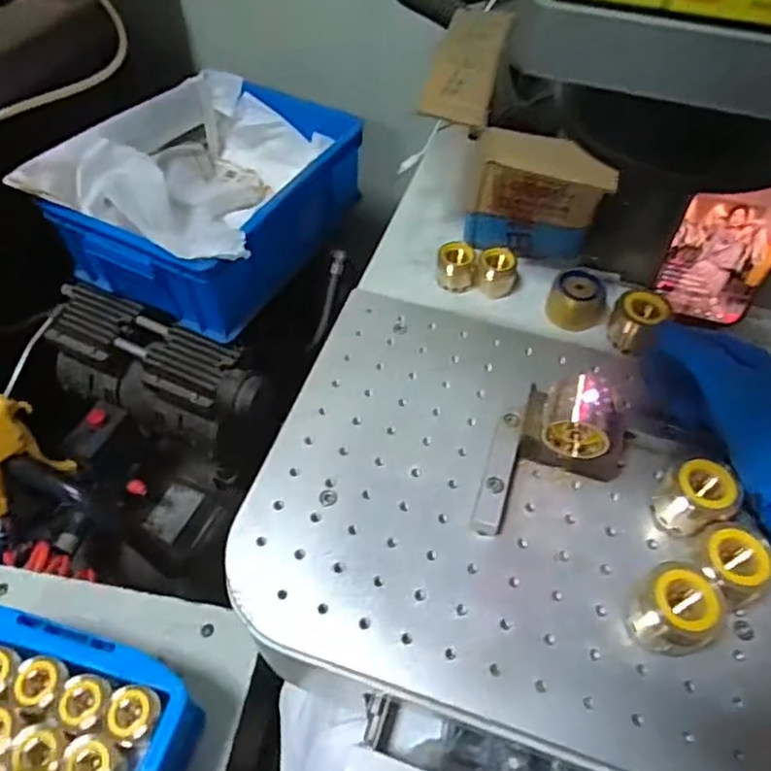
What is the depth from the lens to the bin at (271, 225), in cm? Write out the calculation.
Edge pixels: (81, 280), (362, 121)
Physical size across the line of sight ≈ 41.2 cm
Size in pixels = √((362 - 81)² + (280 - 121)²) = 323 px
Focal length ≈ 620 px
Depth = focal length · physical size / size in pixels = 620 · 41.2 / 323 = 79.1 cm
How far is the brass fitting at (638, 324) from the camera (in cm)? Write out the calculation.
Edge pixels: (611, 345), (662, 295)
Physical size across the line of sight ≈ 5.3 cm
Size in pixels = √((662 - 611)² + (345 - 295)²) = 71 px
Depth = focal length · physical size / size in pixels = 620 · 5.3 / 71 = 46.3 cm
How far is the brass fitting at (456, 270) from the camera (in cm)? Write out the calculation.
Edge pixels: (456, 241), (456, 292)
Physical size across the line of sight ≈ 4.2 cm
Size in pixels = 292 - 241 = 51 px
Depth = focal length · physical size / size in pixels = 620 · 4.2 / 51 = 51.1 cm
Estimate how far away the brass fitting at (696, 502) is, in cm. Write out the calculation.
Edge pixels: (652, 499), (741, 499)
Physical size across the line of sight ≈ 5.4 cm
Size in pixels = 741 - 652 = 89 px
Depth = focal length · physical size / size in pixels = 620 · 5.4 / 89 = 37.6 cm
